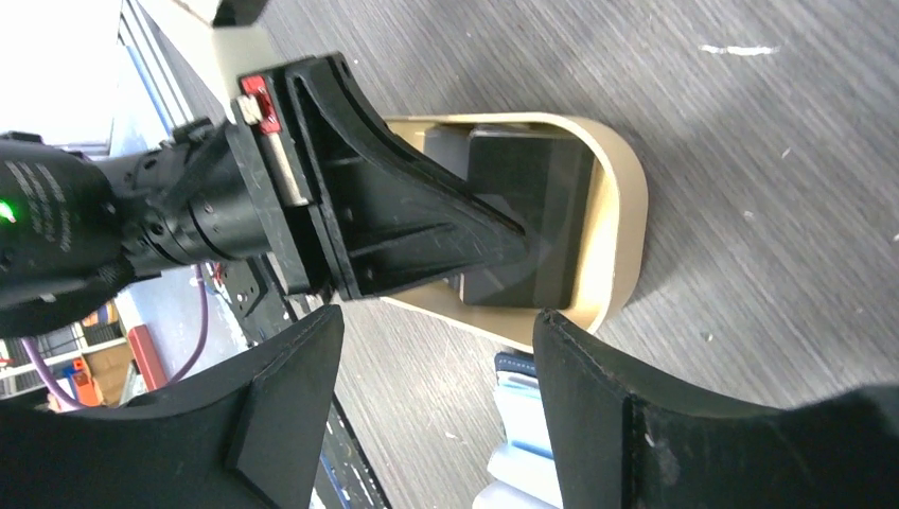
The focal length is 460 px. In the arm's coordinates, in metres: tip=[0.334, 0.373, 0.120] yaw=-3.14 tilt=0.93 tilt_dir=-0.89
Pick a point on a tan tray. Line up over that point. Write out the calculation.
Tan tray: at (494, 323)
Spot straight below the gripper: (554, 271)
Offset right in the image: about -0.020 m
Offset up in the image: about -0.026 m
Image right, in the arm's axes = (cos(yaw), sin(yaw)) = (cos(-3.14), sin(-3.14)) = (-1.000, -0.002)
Image up, in the arm's axes = (-sin(yaw), cos(yaw)) = (0.002, -1.000)
Move = offset right * image right + offset up * image up = -0.020 * (-1.000, -0.002) + (-0.026) * (0.002, -1.000) = (0.020, 0.026) m
New position = tip + move = (0.334, 0.373) + (0.020, 0.026) = (0.354, 0.399) m
Distance to move = sqrt(0.020^2 + 0.026^2) = 0.033 m
Lined up before the move (within 0.02 m)? 0.033 >= 0.02, so no
